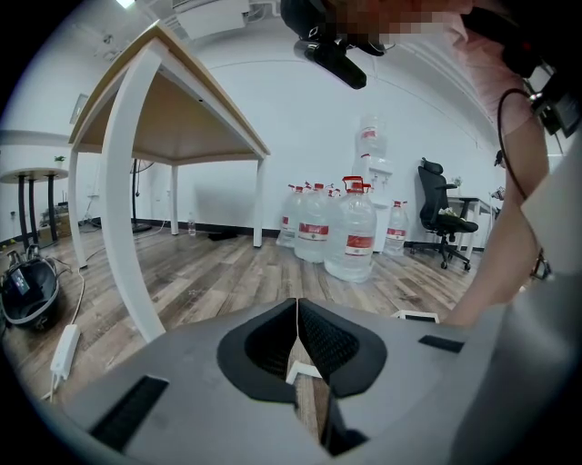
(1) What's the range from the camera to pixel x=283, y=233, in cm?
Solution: 114.1 centimeters.
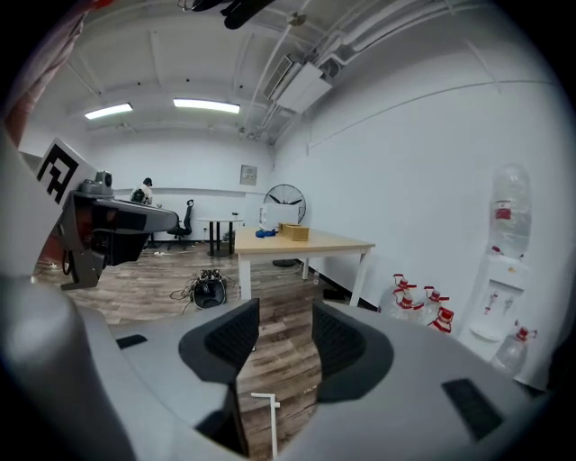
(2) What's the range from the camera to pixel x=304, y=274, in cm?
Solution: 184.1 centimeters.
